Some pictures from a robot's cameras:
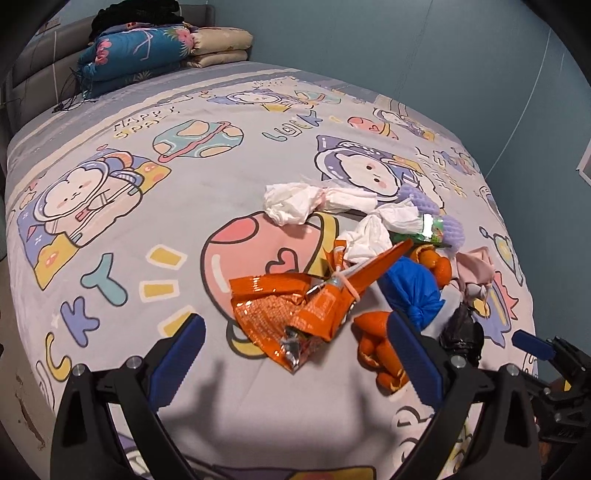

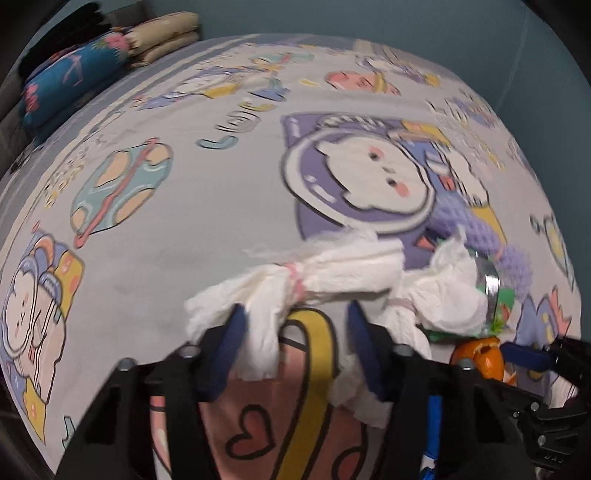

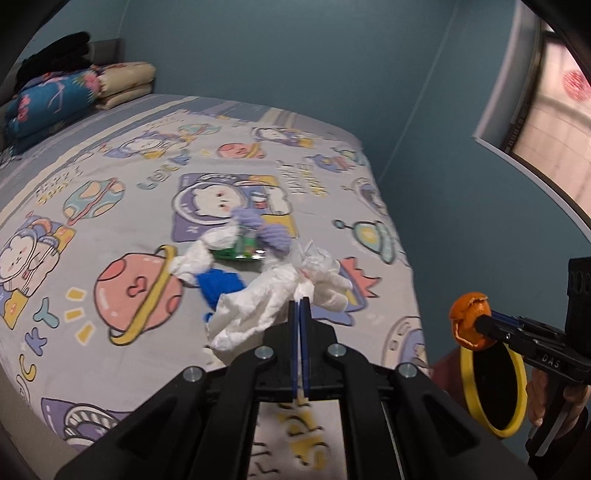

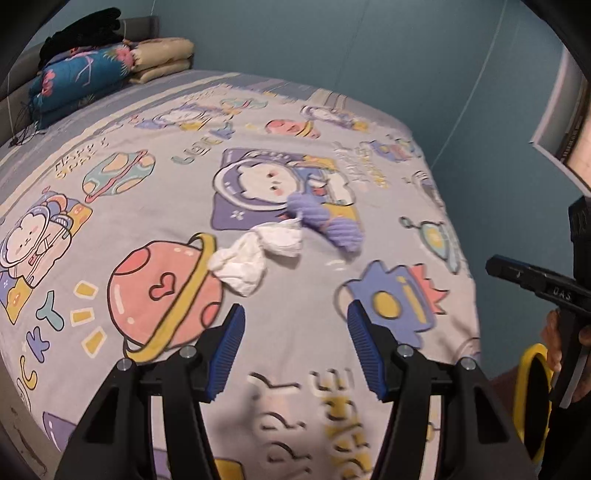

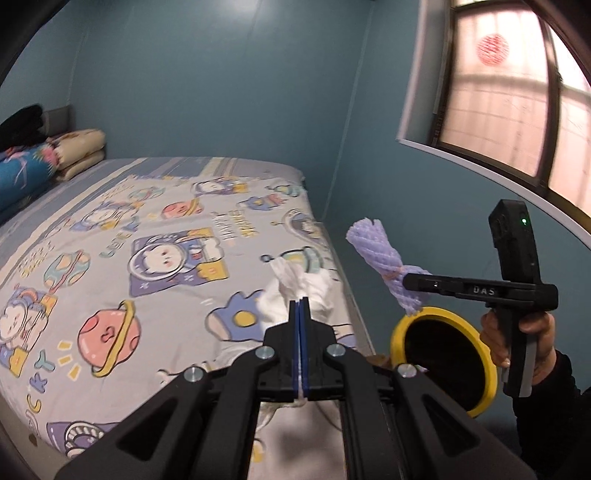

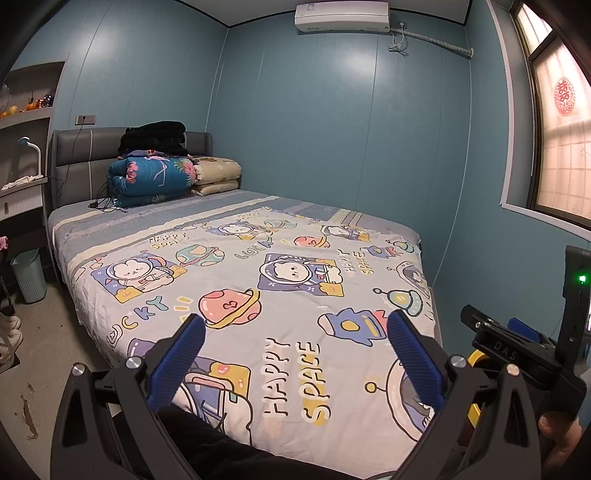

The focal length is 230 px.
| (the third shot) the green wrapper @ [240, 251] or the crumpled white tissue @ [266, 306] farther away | The green wrapper |
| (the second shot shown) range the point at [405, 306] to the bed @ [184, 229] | 18.4 centimetres |
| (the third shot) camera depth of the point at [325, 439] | 20.0 centimetres |
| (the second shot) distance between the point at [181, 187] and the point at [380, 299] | 21.4 centimetres |
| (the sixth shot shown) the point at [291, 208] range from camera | 169.2 centimetres |
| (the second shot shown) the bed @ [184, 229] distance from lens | 18.4 centimetres |
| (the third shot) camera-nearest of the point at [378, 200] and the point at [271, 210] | The point at [271, 210] |
